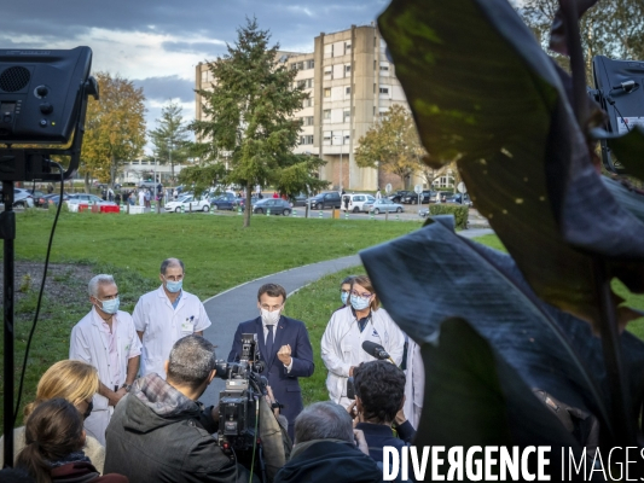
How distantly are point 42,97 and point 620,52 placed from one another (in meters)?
26.6

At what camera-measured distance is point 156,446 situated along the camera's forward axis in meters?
3.71

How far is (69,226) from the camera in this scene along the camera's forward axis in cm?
3222

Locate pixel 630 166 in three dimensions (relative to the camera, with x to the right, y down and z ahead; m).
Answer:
(0.43, -0.11, 1.06)

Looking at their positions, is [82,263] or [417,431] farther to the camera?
[82,263]

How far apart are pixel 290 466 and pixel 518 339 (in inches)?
87.4

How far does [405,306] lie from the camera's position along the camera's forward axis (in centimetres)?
111

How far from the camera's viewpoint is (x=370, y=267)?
1.14 m

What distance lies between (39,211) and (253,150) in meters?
11.5

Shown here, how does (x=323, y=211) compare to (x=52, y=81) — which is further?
(x=323, y=211)

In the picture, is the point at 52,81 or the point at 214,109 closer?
the point at 52,81

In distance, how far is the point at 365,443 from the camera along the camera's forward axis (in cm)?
390

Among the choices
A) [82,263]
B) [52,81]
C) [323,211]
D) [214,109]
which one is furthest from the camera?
[323,211]

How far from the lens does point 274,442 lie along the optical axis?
4.15m

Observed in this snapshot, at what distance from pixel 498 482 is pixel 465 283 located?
288mm

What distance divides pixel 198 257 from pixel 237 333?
15846mm

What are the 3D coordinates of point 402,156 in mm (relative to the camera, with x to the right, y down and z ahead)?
(6729, -7078, 62646)

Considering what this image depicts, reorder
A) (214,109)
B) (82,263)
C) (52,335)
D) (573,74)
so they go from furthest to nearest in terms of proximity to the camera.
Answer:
1. (214,109)
2. (82,263)
3. (52,335)
4. (573,74)

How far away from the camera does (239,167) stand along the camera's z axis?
36.3 m

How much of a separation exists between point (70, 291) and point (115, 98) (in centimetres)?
4415

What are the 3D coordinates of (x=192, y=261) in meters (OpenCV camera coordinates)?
(-3.66, 0.56, 21.46)

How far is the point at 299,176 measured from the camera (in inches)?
1443

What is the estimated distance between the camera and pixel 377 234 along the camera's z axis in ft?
106
